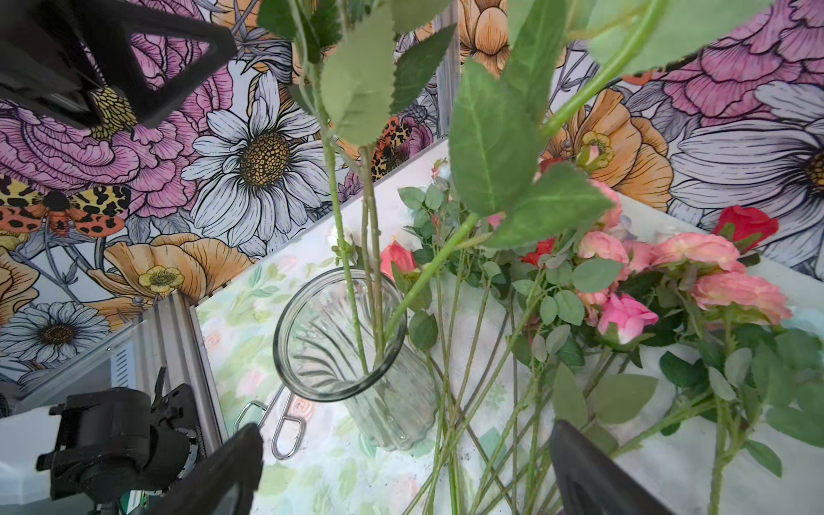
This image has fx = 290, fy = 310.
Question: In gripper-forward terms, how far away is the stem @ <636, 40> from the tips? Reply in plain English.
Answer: Looks like 3.6 centimetres.

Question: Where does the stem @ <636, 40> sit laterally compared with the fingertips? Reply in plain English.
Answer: 6.4 centimetres right, approximately.

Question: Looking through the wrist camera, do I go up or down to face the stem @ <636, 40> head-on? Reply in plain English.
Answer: Shift up, then it points at the stem @ <636, 40>.

